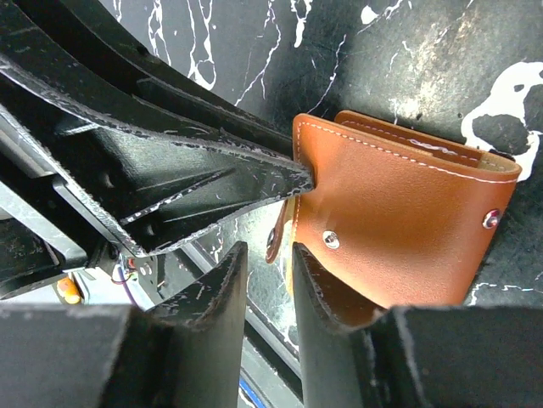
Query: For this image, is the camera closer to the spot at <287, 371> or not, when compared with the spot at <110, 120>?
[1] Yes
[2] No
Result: 2
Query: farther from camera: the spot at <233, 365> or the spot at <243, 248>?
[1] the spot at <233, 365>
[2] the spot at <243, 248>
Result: 2
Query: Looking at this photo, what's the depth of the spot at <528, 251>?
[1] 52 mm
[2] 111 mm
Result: 2
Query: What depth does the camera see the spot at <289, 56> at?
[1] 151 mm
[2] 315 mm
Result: 1
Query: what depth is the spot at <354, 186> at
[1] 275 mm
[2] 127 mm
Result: 2
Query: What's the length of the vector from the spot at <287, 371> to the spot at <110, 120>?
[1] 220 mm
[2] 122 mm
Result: 1
